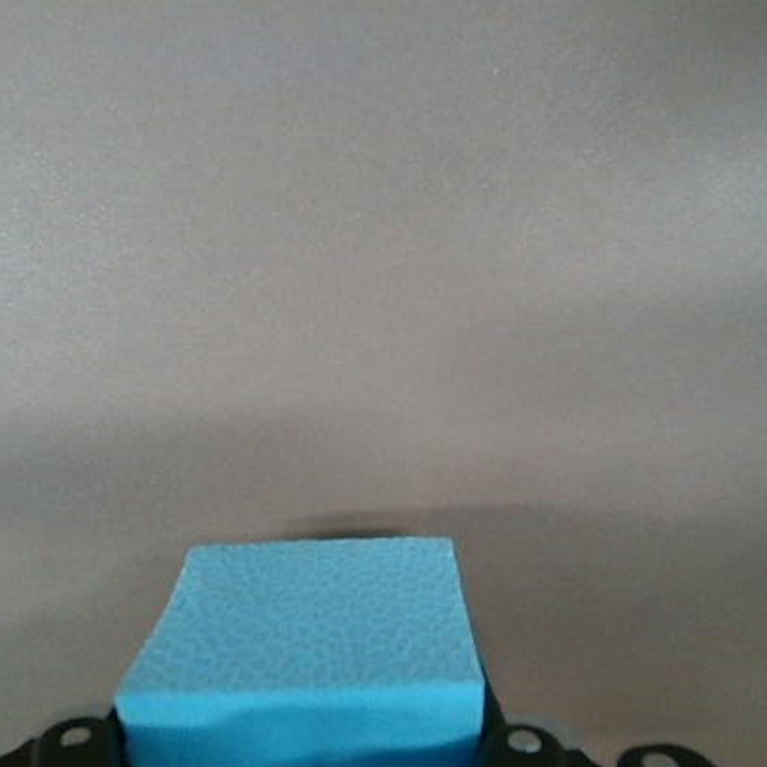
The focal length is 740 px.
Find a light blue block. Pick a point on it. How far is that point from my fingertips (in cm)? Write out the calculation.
Where the fingertips would meet: pixel (319, 694), depth ≈ 16.4 cm
Light blue block: pixel (298, 703), depth ≈ 11.0 cm
Forward = object depth − fingertip depth = 11.0 − 16.4 = -5.4 cm
Right of the fingertips ≈ 0.0 cm
Down from the fingertips ≈ -1.9 cm
Straight-line distance = √(forward² + right² + down²) = √((-5.4)² + 0.0² + (-1.9)²) = 5.7 cm
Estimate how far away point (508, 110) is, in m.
0.179
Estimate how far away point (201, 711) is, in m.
0.110
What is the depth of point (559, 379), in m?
0.190
